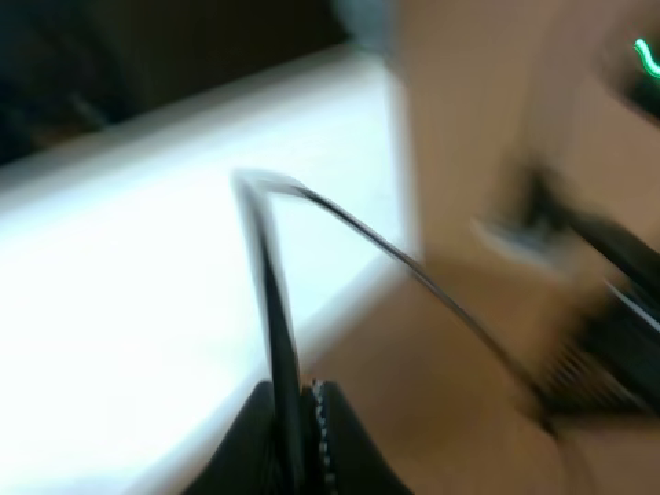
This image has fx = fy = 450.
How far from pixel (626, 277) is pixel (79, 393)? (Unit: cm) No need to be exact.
I get 48 centimeters.
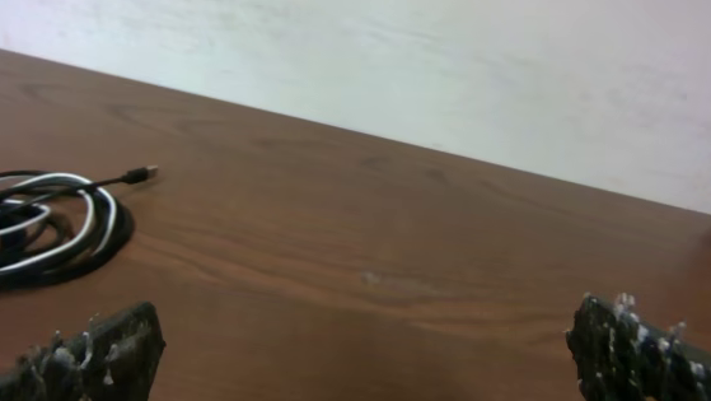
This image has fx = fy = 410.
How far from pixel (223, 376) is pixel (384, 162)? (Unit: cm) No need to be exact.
I get 36 centimeters.
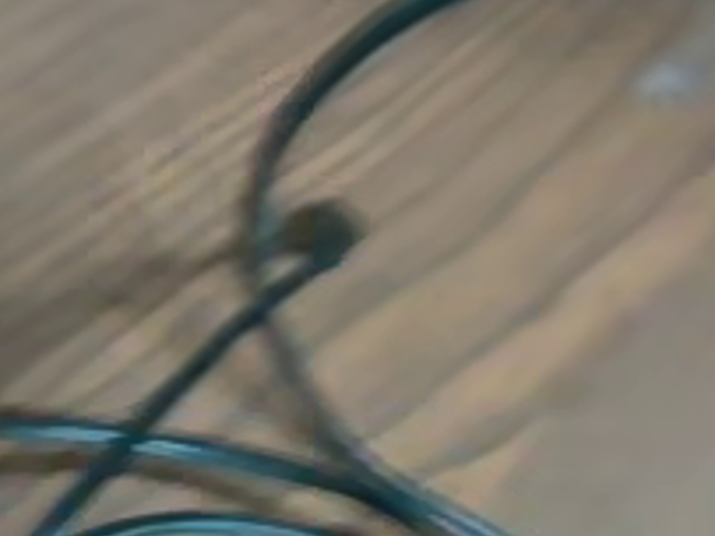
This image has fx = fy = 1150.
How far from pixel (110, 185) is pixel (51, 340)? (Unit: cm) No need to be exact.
I get 4 centimeters.
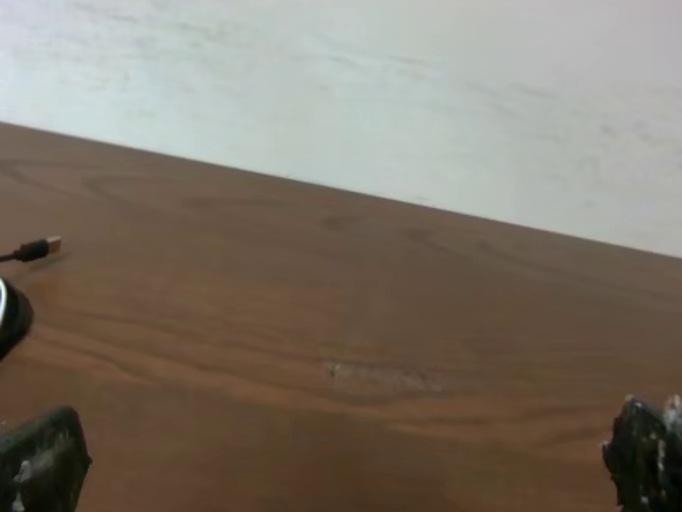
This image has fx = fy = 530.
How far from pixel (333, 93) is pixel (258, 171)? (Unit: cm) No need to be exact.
I get 13 centimeters.
